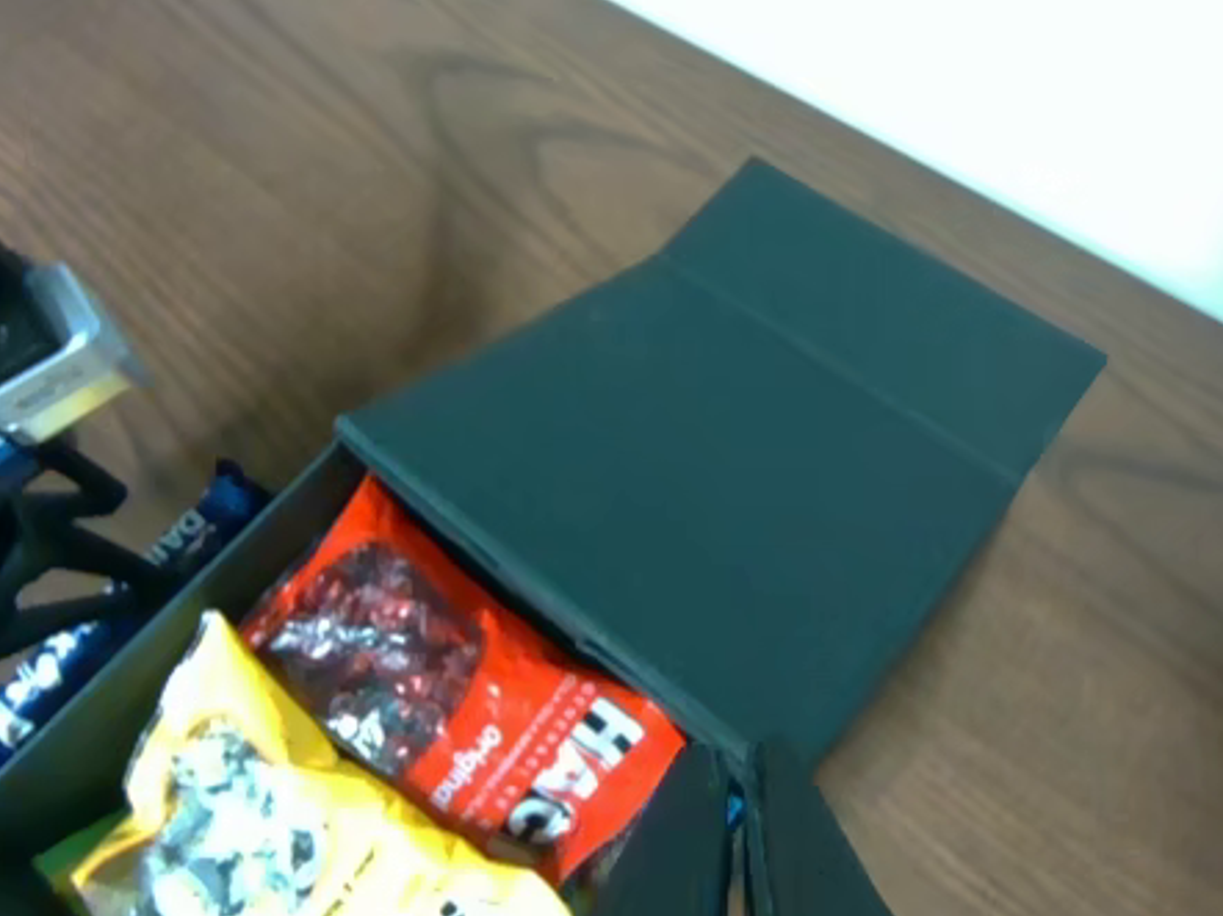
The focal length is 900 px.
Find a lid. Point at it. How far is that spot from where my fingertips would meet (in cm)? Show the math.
Where the fingertips would meet: at (720, 812), depth ≈ 9.5 cm
Lid: at (720, 460), depth ≈ 34.7 cm
Ahead = object depth - fingertip depth = 34.7 - 9.5 = 25.2 cm
Right of the fingertips ≈ 0.0 cm
Down from the fingertips ≈ -4.3 cm
Total distance = √(ahead² + right² + down²) = √(25.2² + 0.0² + (-4.3)²) = 25.6 cm
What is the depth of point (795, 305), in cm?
41.8
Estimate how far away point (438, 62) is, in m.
0.500
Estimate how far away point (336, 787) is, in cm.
27.8
